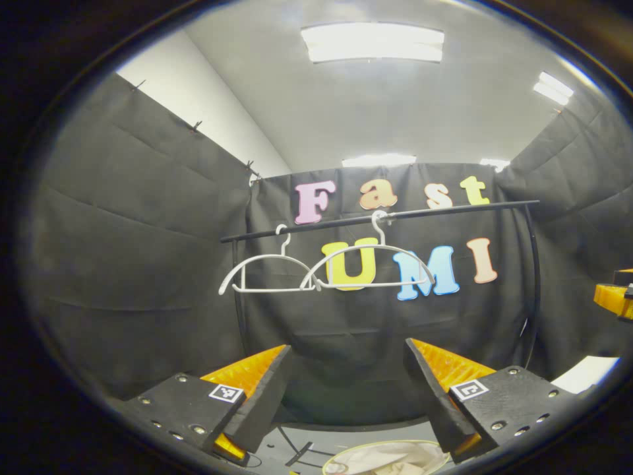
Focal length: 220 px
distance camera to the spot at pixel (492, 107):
1.2 m
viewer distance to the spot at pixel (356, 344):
1.0 m
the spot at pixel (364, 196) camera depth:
1.4 m
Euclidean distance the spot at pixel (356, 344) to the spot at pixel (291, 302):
0.5 m
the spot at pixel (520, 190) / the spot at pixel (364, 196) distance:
1.1 m
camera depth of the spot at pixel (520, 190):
0.8 m
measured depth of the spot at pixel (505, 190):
0.9 m
